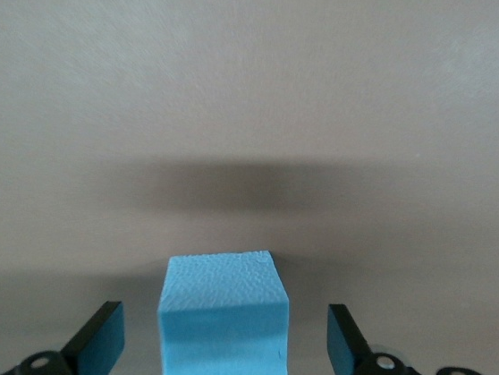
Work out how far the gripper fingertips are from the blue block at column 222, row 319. Approx. 10 millimeters.
